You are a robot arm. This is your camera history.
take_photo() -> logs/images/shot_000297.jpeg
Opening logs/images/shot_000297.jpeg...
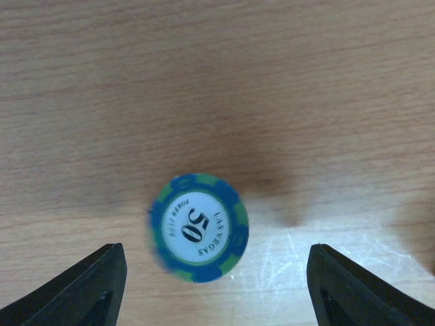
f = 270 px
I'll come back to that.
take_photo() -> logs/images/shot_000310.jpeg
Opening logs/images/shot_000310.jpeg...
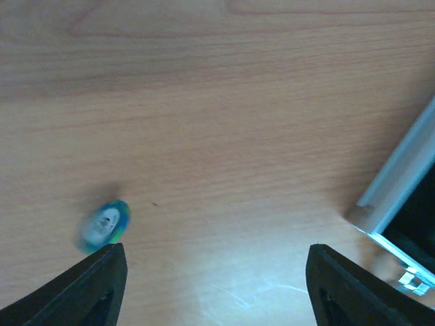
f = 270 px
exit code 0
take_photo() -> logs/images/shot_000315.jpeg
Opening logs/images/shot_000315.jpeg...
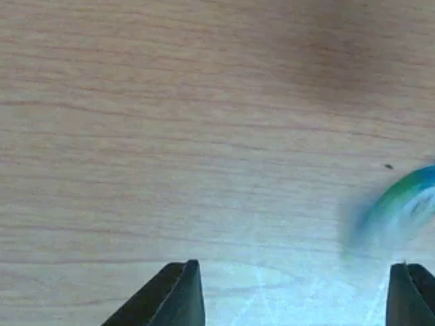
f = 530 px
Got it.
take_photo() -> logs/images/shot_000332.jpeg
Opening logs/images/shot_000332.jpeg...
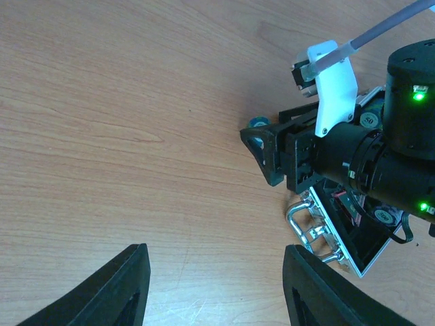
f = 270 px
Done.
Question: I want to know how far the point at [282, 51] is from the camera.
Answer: 0.363 meters.

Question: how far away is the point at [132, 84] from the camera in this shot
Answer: 0.280 meters.

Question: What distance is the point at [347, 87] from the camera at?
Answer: 0.234 meters.

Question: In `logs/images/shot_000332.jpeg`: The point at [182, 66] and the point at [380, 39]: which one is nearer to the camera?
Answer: The point at [182, 66].

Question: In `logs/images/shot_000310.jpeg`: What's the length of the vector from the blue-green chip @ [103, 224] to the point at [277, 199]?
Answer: 0.124 meters.

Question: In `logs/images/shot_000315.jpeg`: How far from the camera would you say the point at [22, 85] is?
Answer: 0.149 meters.

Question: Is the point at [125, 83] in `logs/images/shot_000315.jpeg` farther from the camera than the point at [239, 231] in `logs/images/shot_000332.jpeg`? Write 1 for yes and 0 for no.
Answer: 0

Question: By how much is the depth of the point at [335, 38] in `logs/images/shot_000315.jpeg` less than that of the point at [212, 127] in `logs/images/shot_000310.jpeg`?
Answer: 0.037 meters.

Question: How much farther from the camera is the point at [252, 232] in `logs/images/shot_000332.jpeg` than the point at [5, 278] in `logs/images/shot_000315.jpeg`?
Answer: 0.173 meters.

